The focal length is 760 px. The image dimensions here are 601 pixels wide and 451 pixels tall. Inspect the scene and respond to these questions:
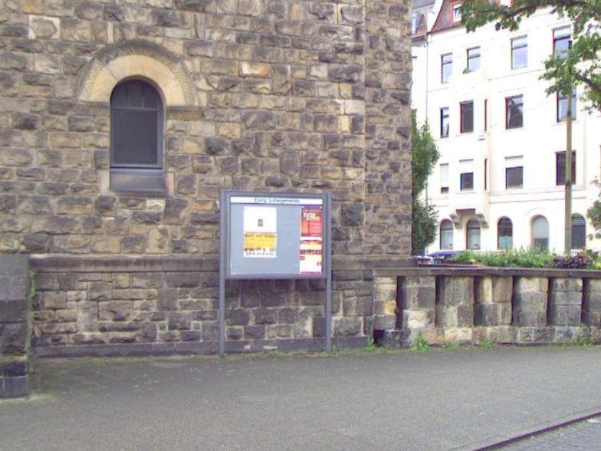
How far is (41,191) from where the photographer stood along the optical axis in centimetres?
897

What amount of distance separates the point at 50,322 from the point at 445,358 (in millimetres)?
4818

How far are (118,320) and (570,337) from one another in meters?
6.54

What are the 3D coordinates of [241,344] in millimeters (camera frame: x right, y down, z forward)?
(-760, 1451, 9617)

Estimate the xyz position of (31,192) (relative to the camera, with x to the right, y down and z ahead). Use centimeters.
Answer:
(-320, -37, 892)

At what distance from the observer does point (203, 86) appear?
9676 millimetres

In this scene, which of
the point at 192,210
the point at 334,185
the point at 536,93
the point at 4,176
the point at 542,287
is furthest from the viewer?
the point at 536,93

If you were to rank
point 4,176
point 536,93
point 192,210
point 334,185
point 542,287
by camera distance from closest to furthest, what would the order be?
1. point 4,176
2. point 192,210
3. point 334,185
4. point 542,287
5. point 536,93

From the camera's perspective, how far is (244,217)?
9.46 metres

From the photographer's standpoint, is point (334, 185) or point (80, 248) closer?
point (80, 248)

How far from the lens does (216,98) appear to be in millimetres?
9701

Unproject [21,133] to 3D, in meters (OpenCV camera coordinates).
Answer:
(-3.30, -1.05, 8.90)

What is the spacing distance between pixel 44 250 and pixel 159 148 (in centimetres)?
190

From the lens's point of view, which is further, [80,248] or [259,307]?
[259,307]

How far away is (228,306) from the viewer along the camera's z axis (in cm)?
957

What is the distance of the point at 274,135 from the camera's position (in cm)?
993

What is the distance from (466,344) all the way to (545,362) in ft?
5.15

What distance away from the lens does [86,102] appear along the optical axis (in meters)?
9.15

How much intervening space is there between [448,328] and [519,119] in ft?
151

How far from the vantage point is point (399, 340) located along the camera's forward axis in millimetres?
10346

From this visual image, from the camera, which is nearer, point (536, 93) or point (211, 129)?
point (211, 129)

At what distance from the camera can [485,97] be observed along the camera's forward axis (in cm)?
4885

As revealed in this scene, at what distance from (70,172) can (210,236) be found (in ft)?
6.13
